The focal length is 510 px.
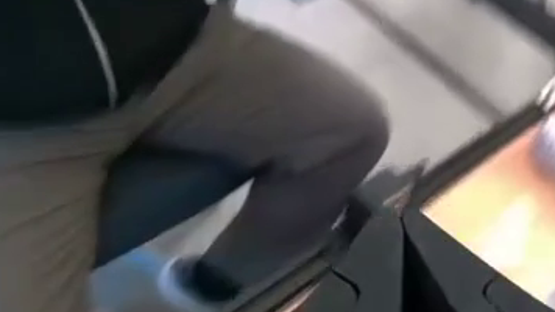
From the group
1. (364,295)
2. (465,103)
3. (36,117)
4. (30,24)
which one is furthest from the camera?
(465,103)

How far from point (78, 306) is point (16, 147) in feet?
0.64

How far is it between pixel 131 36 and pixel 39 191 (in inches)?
8.20

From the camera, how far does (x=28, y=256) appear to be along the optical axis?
23.85 inches

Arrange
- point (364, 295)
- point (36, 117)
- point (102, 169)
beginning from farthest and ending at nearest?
point (102, 169) > point (36, 117) > point (364, 295)

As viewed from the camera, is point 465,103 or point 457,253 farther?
point 465,103

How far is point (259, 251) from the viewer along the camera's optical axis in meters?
0.88

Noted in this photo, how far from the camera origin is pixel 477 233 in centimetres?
43.2

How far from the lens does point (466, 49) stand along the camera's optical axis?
6.787ft

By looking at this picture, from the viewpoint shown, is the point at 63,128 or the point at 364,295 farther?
the point at 63,128

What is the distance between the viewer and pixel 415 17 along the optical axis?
2.15 m

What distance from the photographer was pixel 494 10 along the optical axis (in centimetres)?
69.7

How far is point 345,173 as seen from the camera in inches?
31.88

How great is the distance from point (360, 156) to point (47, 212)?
1.441 feet

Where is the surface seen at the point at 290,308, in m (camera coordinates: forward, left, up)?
(0.365, -0.011, -0.108)

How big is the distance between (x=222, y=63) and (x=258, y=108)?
84 millimetres

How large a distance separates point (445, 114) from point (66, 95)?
1437 millimetres

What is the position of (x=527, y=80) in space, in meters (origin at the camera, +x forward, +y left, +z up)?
(1.990, -1.051, 0.318)

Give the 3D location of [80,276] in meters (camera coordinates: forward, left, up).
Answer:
(0.652, 0.232, -0.144)

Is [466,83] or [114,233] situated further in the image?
[466,83]

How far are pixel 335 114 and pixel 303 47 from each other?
13.7 cm

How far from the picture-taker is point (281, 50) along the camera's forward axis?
812 millimetres

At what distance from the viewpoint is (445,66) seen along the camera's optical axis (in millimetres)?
1962
